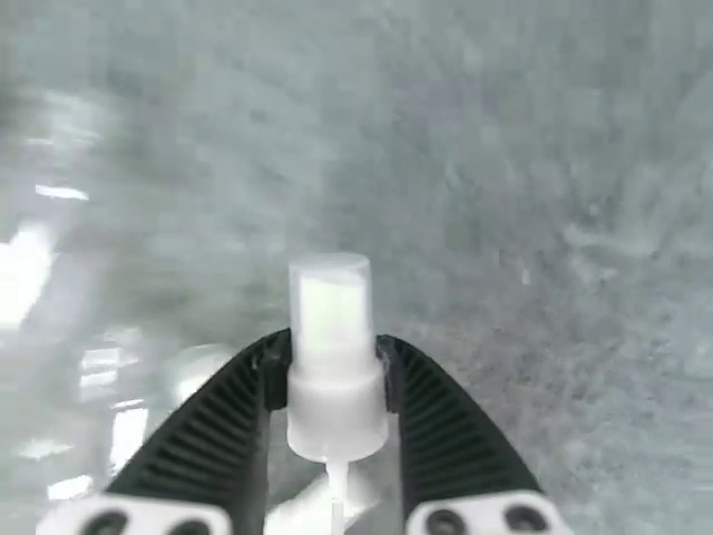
What is the distance between the camera and the spot at pixel <568, 237>? I need it in cm. Just the number.
Answer: 14.2
The spot at pixel <243, 270> or the spot at pixel <221, 379>: which one is farther away from the camera?
Answer: spot at pixel <243, 270>
How far from the camera would you say the spot at pixel <309, 367> is? I need it in cm. Just the number.
Answer: 11.9
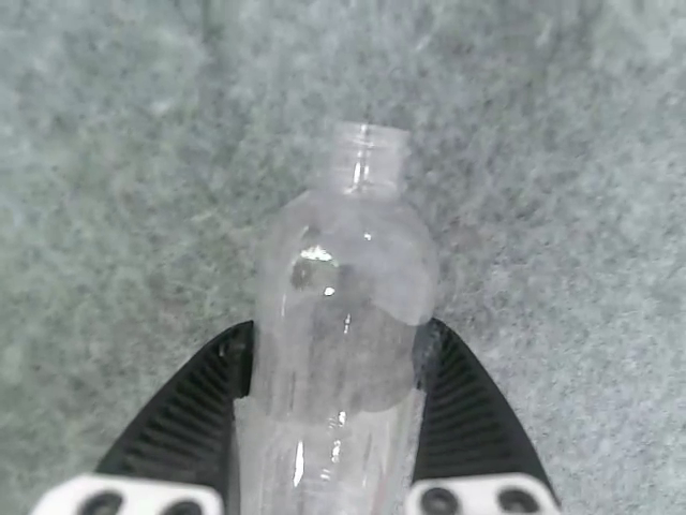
What is the distance between the camera and the spot at pixel <517, 336>? I need it in cm. Just the number.
Answer: 15.1
The spot at pixel <511, 382> or the spot at pixel <326, 85>: which one is farther away from the camera?
Answer: spot at pixel <511, 382>
How far from the camera would you say the spot at pixel <227, 433> is? I need it in cm. Just the number.
Answer: 9.2
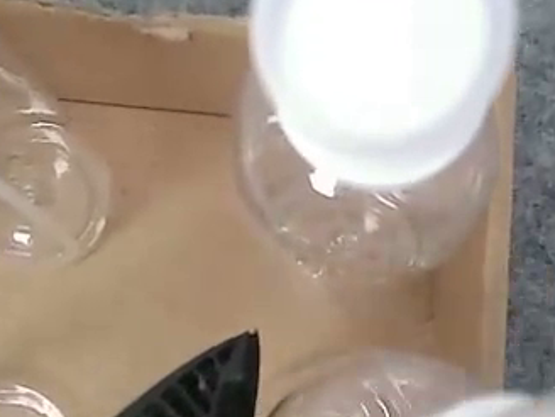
What is the distance between the camera and the spot at pixel <540, 283>? I need it in cm. Just the number.
Answer: 23.4
How far from the camera would you say the spot at pixel <527, 378> is? I need it in cm. Just the number.
Answer: 23.0
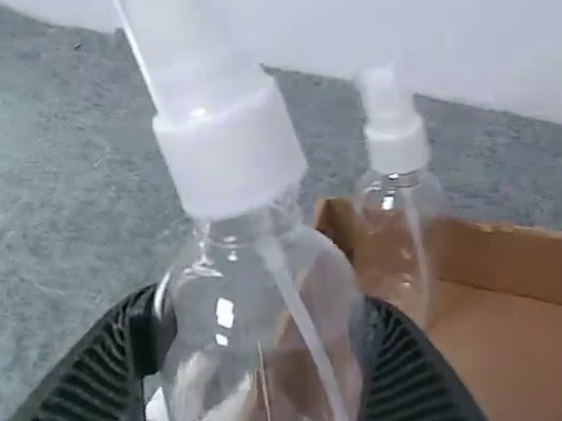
What is the distance between the camera and the spot at pixel <116, 248>? I need it in cm. Just the number.
Answer: 37.5
How far from the camera would you say the spot at pixel <103, 393> is? I need it in cm. Just the number.
Answer: 9.5
